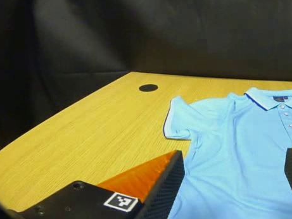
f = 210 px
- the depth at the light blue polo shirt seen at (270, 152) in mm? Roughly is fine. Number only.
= 259
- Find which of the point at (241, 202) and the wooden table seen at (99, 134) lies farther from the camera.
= wooden table seen at (99, 134)
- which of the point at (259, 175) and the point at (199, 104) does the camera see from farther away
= point at (199, 104)
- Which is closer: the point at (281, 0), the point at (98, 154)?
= point at (98, 154)
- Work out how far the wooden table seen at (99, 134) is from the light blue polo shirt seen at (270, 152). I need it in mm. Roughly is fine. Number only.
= 296
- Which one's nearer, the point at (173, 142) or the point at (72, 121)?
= point at (173, 142)
